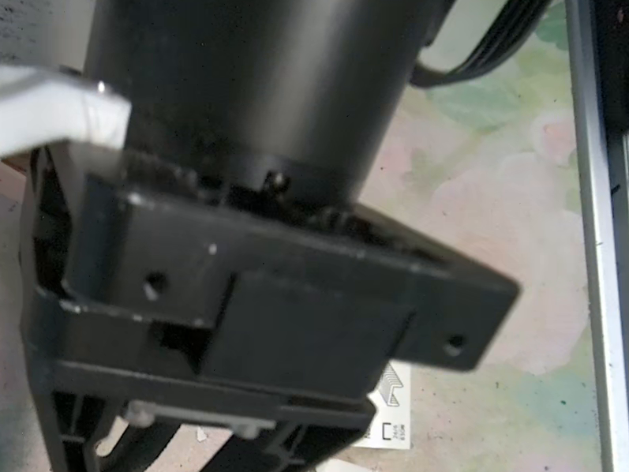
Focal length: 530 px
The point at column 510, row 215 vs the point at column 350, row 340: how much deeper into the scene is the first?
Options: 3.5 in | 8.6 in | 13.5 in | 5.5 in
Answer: 8.6 in
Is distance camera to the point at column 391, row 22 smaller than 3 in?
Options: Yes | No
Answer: No
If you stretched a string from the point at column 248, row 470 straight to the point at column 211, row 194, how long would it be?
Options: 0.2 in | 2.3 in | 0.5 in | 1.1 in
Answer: 2.3 in
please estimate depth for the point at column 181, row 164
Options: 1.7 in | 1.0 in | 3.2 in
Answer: 3.2 in
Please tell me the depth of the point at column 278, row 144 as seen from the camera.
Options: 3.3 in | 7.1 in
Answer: 3.3 in
